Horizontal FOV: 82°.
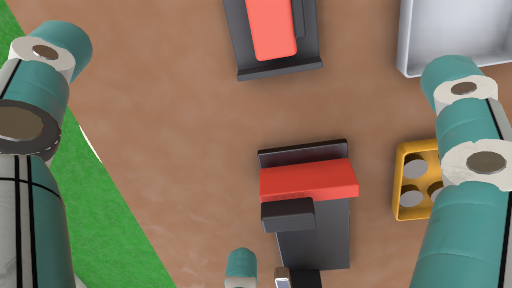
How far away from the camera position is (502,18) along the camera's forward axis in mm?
325

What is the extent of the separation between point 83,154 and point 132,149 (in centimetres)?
121.0

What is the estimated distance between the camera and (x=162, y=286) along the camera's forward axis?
2.098 meters

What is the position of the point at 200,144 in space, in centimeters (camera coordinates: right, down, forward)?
(-8.2, 0.1, 43.7)

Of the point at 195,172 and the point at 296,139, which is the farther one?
the point at 195,172

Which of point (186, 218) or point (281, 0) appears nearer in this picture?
point (281, 0)

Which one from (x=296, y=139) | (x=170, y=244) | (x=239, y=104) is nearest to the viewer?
(x=239, y=104)

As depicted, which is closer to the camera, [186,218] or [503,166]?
[503,166]

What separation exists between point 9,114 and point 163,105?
1.142 feet

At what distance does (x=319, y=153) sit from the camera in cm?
42.2

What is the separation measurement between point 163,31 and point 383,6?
25.2cm

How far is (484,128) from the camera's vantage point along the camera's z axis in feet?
0.246

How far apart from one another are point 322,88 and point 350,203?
218mm

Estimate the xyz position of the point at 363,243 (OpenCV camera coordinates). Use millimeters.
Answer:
(201, 186, 551)

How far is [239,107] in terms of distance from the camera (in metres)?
0.401

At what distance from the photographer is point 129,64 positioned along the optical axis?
372mm

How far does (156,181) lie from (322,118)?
0.282 metres

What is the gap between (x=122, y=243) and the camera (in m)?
1.840

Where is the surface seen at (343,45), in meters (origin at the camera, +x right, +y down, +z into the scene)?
(0.104, -0.117, 0.350)

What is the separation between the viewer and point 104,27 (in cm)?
34.8

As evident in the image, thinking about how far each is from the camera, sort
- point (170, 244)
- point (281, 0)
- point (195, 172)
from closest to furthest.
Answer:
point (281, 0) → point (195, 172) → point (170, 244)

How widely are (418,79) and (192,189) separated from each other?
0.367 meters

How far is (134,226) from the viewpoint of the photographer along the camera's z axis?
5.727 ft
